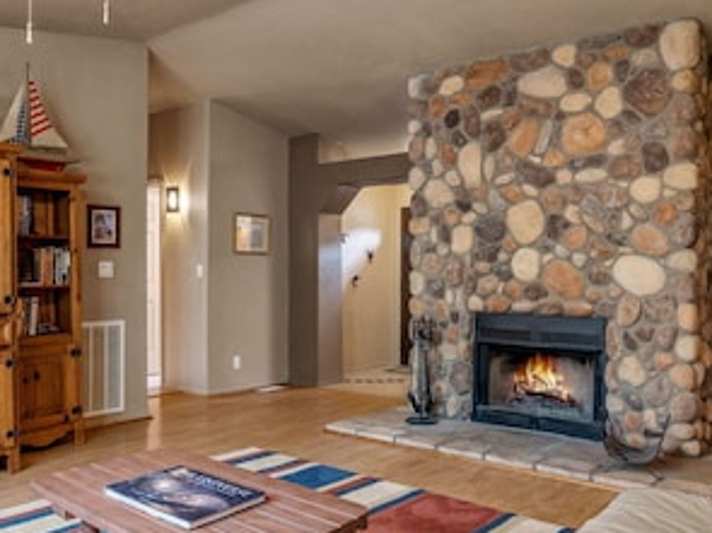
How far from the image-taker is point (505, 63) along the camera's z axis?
193 inches

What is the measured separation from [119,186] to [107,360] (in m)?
1.29

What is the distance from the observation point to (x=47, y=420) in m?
4.32

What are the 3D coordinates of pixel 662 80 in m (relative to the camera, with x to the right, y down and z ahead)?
(1.80, -1.10, 4.25)

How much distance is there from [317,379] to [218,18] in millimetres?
3466

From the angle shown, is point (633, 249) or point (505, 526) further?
point (633, 249)

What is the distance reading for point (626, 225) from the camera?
4.41 metres

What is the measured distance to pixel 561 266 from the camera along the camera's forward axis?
468 cm

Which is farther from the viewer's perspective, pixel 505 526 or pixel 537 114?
pixel 537 114

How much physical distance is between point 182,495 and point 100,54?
385 cm

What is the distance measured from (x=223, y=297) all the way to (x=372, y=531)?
3.63m

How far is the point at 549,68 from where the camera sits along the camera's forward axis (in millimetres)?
4697

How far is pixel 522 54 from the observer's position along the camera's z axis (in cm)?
482

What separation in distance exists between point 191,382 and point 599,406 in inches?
140

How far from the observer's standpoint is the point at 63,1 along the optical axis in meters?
4.20

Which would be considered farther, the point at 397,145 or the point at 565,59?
the point at 397,145

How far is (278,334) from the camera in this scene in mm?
6841

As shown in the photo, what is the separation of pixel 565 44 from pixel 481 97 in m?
0.66

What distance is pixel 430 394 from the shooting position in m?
5.16

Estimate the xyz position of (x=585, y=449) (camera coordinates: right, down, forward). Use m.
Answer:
(1.39, 1.13, 4.32)

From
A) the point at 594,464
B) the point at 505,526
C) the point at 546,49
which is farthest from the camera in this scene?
the point at 546,49

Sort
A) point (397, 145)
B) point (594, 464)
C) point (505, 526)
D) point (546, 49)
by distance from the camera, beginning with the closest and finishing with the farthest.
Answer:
point (505, 526) → point (594, 464) → point (546, 49) → point (397, 145)

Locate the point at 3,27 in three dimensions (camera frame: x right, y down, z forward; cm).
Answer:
(-233, -157, 449)
